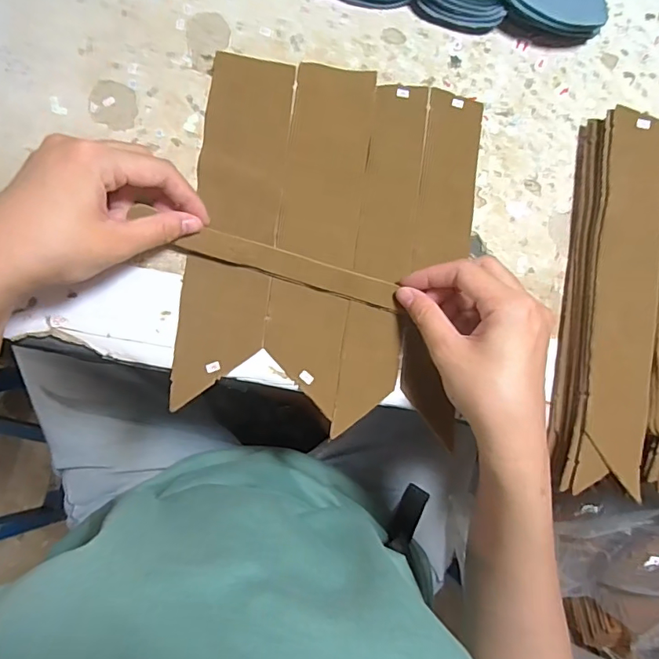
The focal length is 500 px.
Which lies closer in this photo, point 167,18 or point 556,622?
point 556,622

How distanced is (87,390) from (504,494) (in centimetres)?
38.7

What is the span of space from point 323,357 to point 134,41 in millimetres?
246

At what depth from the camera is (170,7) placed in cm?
33.7

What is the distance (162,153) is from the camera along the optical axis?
32.6 cm

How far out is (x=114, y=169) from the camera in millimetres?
259

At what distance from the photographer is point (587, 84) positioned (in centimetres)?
36.6

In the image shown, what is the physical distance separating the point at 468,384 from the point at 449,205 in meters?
0.14

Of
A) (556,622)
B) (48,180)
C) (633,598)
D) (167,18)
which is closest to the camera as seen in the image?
(48,180)

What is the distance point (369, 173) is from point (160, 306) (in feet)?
0.54

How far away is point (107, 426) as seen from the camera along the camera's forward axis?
18.67 inches

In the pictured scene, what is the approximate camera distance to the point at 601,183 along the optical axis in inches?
12.92

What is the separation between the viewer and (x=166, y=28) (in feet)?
1.10

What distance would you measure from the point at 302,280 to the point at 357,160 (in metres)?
0.09

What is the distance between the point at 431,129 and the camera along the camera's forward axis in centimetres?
34.8

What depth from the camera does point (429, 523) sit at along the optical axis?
1.640 feet

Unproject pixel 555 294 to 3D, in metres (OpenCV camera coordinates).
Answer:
(0.158, -0.024, 0.348)

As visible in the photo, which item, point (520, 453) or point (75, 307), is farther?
point (75, 307)

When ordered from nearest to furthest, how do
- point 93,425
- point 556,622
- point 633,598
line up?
1. point 556,622
2. point 93,425
3. point 633,598

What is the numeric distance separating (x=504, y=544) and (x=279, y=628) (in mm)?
150

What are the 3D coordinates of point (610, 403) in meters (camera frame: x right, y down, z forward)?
(0.174, 0.046, 0.307)

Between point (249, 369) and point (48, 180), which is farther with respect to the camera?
point (249, 369)

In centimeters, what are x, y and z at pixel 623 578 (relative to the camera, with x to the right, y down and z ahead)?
(32.2, 27.3, 54.6)
